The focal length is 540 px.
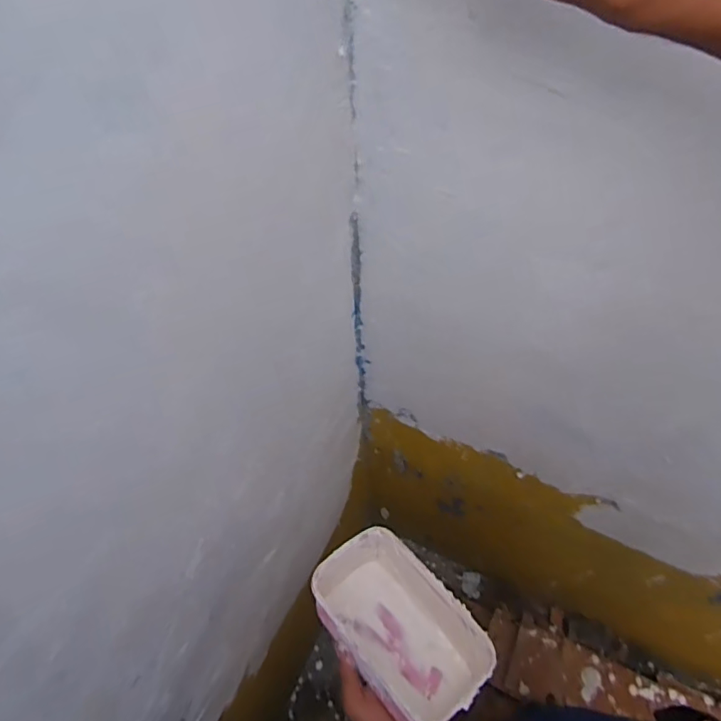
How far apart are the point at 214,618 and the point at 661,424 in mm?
614

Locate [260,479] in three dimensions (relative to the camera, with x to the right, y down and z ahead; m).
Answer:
(-0.120, 0.143, 0.645)

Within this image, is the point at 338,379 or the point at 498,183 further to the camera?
the point at 338,379

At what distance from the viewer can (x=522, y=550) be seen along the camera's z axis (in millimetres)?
1225

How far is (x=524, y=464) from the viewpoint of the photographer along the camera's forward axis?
35.61 inches

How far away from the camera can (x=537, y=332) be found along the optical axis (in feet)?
2.133

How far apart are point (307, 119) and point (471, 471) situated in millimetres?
759

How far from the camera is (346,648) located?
1.774ft

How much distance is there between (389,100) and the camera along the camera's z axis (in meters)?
0.490

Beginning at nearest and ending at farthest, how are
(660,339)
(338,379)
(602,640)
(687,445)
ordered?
(660,339) → (687,445) → (338,379) → (602,640)

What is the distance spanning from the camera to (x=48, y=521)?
31.9 cm

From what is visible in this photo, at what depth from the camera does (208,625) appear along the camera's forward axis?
2.166 ft

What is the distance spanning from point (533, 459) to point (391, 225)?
1.598 ft

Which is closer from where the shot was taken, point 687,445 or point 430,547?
point 687,445

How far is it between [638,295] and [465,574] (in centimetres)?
116.5

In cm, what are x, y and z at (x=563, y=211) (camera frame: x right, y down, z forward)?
(19.4, -14.2, 51.0)

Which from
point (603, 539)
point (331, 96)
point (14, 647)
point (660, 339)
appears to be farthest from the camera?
point (603, 539)

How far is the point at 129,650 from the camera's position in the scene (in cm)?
47.3

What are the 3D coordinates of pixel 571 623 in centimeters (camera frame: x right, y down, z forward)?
(55.4, 68.9, 138.2)

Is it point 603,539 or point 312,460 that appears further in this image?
point 603,539

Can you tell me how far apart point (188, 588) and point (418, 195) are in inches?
18.56

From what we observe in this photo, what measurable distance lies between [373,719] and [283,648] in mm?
948

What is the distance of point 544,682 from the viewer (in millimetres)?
1340
